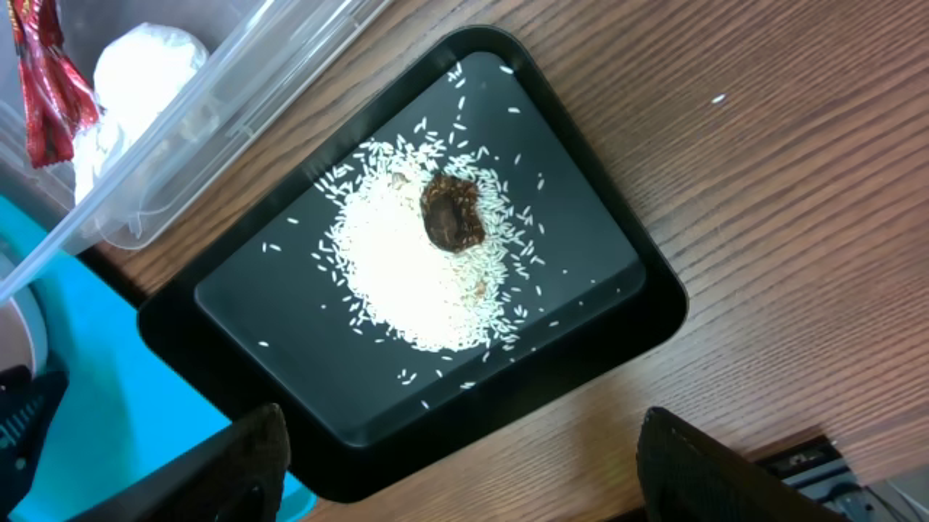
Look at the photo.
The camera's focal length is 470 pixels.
The gripper-frame move from the fingertips to the red wrapper at 63,110 is twenty centimetres to the left, four centimetres up and seventeen centimetres forward.
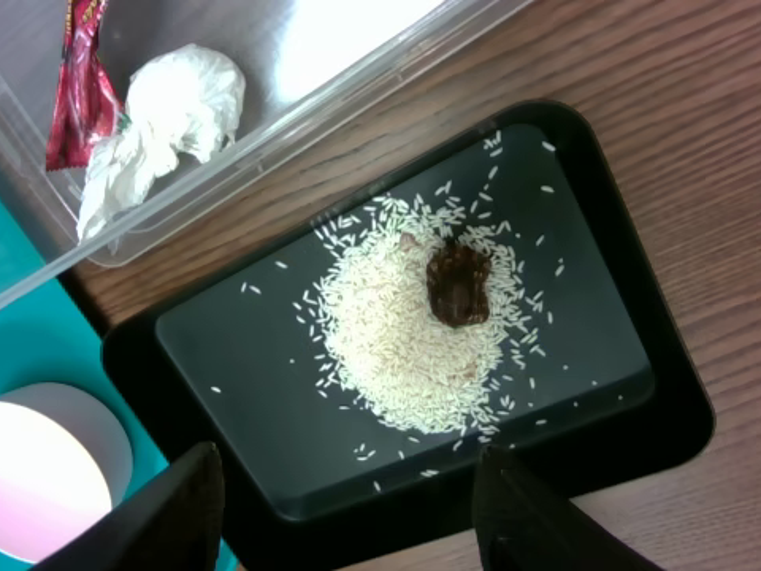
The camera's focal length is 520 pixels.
The gripper-frame move from the fingertips to the red wrapper at 87,105 is thirteen centimetres to the left, five centimetres up and nineteen centimetres forward.
